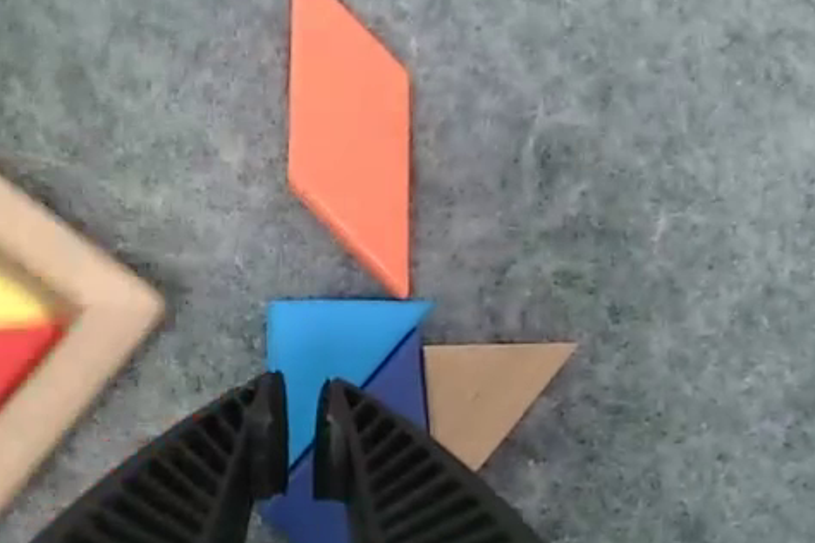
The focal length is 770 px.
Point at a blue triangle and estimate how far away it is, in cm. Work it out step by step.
Position in the image: (320, 337)
Edges: (271, 302), (362, 384)
Span in pixels = sqrt((362 - 271)^2 + (384 - 302)^2) = 122 px
Actual span: about 2.5 cm
Depth = focal length * actual span / span in pixels = 770 * 2.5 / 122 = 15.8 cm
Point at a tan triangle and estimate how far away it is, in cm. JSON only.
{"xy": [480, 387], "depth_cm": 16.1}
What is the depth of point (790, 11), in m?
0.20
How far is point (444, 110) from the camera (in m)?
0.18
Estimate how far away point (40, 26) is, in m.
0.16
